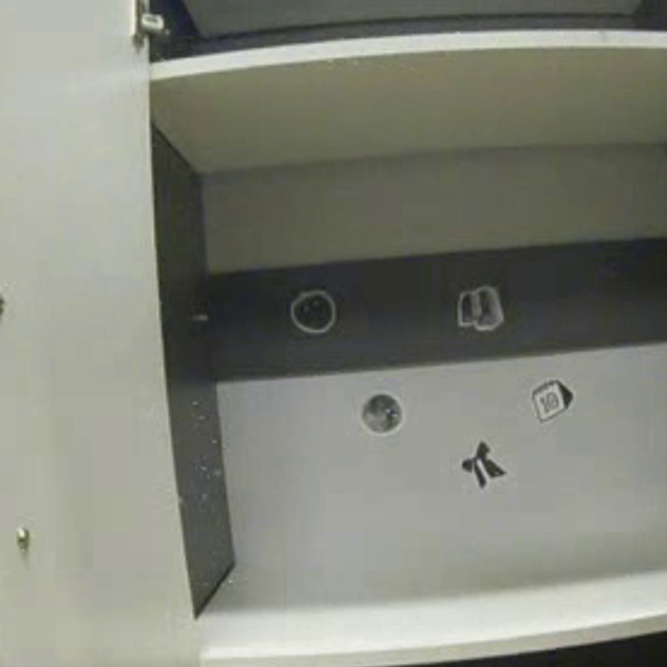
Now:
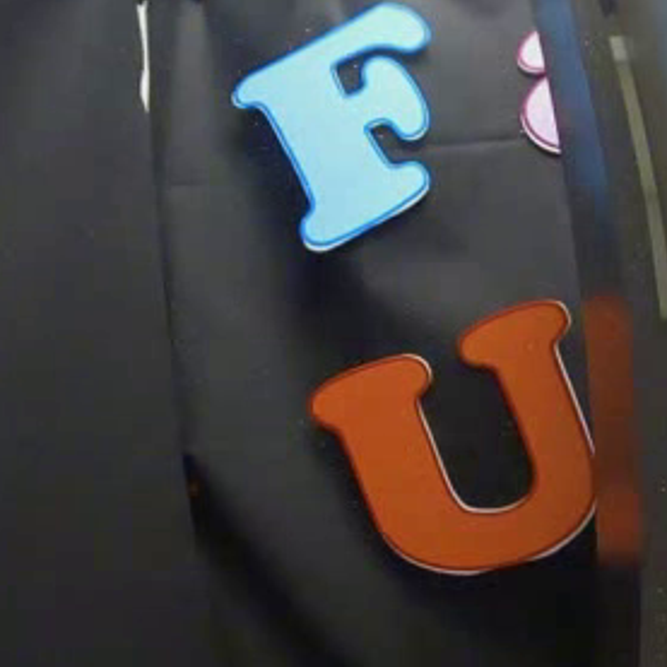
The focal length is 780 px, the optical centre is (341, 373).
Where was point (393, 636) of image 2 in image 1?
hidden
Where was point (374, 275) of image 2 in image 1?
hidden
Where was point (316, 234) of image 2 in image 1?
hidden
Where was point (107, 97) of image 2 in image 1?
out of view
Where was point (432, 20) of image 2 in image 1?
hidden
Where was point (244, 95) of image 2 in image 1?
out of view
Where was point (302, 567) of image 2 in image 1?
out of view
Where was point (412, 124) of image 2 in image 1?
hidden
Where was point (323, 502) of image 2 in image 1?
hidden
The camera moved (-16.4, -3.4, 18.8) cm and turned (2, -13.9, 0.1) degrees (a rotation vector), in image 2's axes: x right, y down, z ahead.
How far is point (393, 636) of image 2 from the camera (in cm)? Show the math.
Same point in image 1: hidden, so can't triangulate
Depth by eye ≈ 96.5 cm
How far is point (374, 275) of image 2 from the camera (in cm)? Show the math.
Same point in image 1: hidden, so can't triangulate
Depth by eye ≈ 95.7 cm
